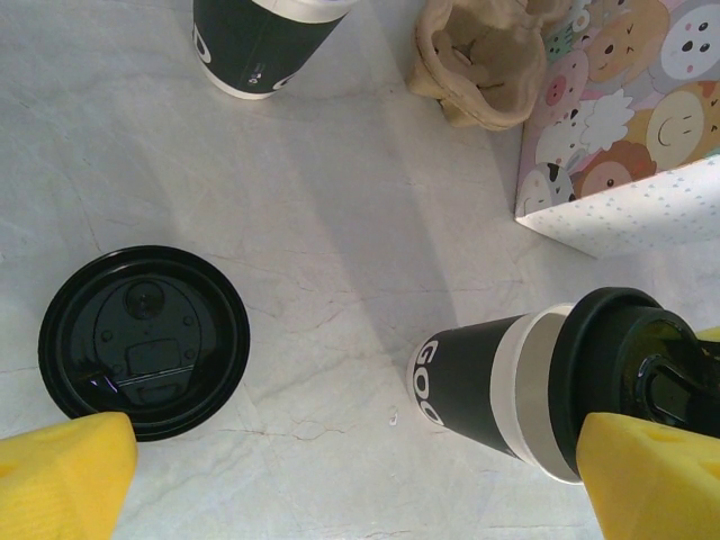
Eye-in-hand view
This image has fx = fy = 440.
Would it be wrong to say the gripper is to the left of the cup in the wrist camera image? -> yes
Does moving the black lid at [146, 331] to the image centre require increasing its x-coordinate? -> yes
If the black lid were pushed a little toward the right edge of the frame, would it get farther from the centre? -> no
